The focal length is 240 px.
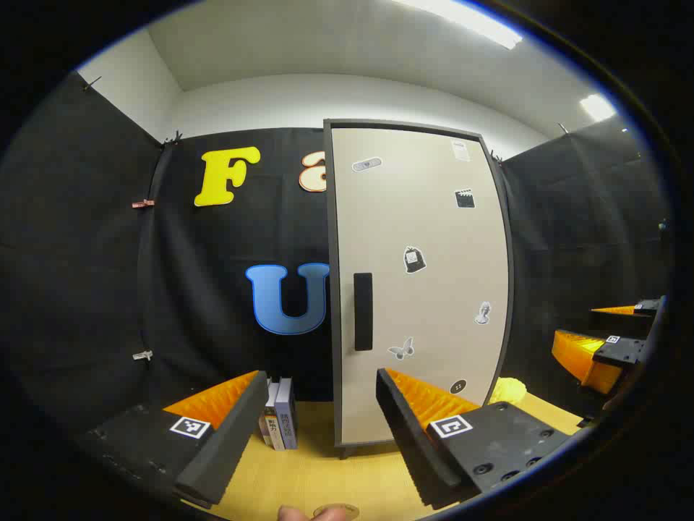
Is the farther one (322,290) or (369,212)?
(322,290)

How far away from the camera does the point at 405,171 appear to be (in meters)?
0.411

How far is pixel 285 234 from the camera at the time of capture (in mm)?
848

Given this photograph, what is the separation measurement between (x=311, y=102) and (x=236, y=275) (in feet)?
3.460

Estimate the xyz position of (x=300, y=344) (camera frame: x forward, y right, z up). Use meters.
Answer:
(0.810, -0.170, -0.360)

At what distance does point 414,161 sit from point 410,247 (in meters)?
0.203

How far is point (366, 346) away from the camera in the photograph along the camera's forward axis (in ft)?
1.172

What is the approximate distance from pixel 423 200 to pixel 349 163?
16.2 centimetres

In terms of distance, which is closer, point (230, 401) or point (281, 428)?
point (230, 401)

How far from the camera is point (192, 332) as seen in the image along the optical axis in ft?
2.433

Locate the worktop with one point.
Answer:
(301,477)

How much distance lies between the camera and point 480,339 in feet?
1.304

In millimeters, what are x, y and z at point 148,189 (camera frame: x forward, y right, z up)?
(703, -875, 375)

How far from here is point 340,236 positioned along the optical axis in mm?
396

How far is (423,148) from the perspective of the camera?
41.9 cm

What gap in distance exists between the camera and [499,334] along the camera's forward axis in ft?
1.312

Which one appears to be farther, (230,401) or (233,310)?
(233,310)

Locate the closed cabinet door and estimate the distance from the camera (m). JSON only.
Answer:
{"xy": [421, 290], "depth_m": 0.394}

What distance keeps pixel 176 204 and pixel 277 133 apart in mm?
593
